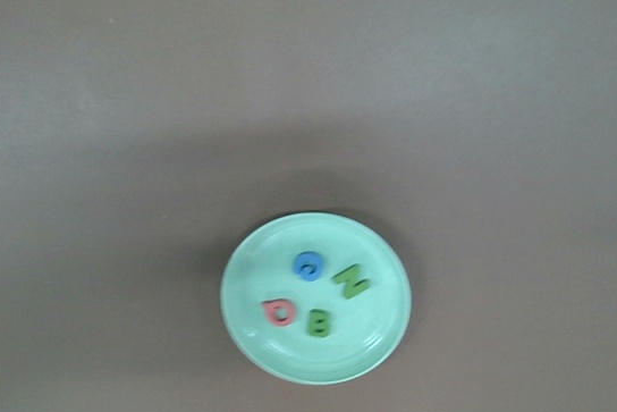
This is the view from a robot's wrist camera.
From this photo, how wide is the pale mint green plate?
approx. 200 millimetres

